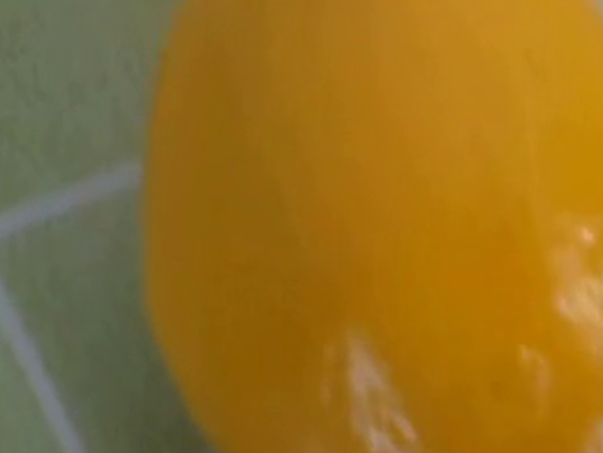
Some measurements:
Give the 3D distance separating the spot at (144, 400) and the spot at (100, 56).
Around 47 millimetres
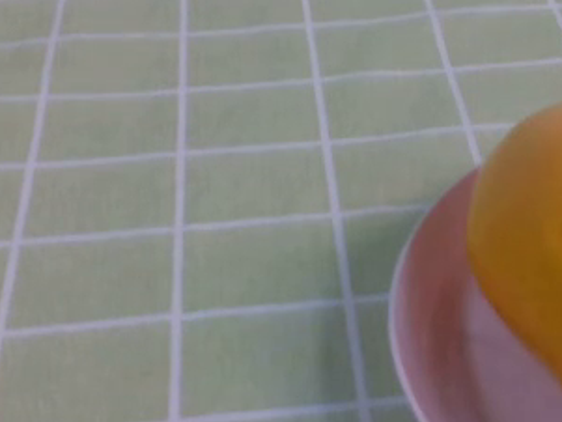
Give the 3D distance separating the spot at (359, 17) and the spot at (96, 299).
Around 175 millimetres
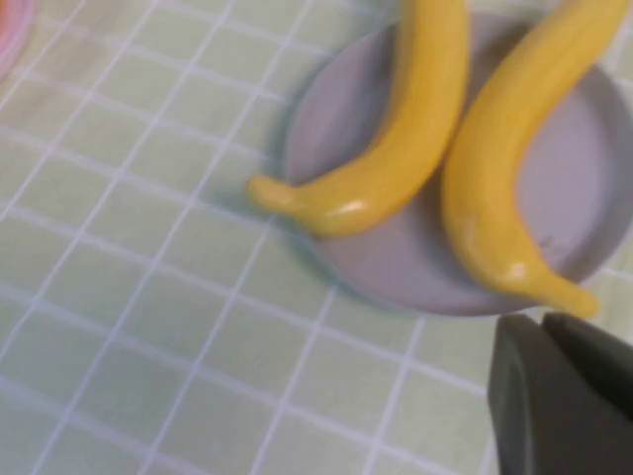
Give the 3D distance separating the spot at (150, 424) and the spot at (359, 50).
Around 243 millimetres
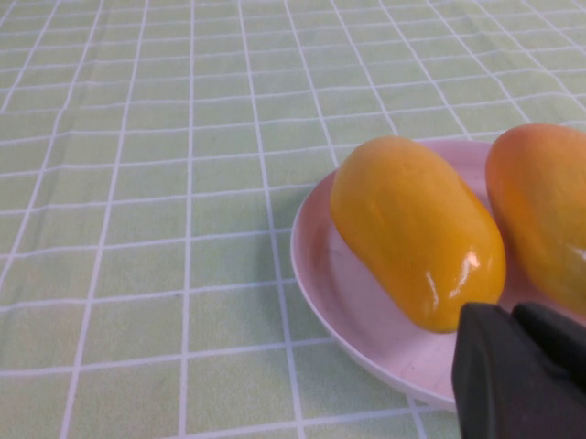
Give the 3D distance separating the spot at (95, 14) and the spot at (32, 245).
Around 350 millimetres
